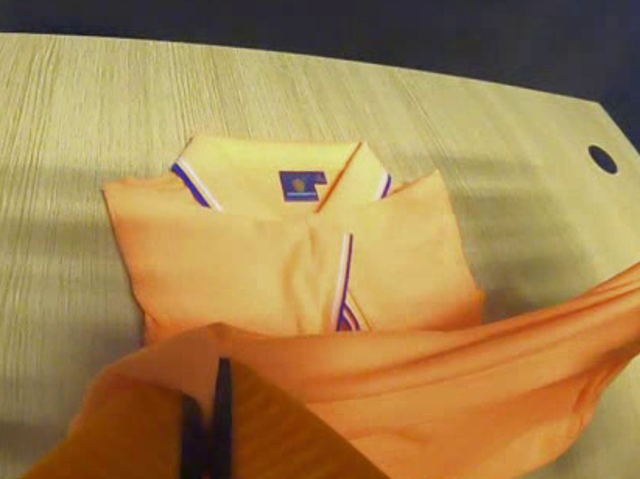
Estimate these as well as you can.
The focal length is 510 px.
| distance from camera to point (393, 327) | 0.345 meters. |
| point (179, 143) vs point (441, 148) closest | Point (179, 143). |
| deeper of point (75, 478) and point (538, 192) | Point (538, 192). |
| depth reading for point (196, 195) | 0.359 meters. |
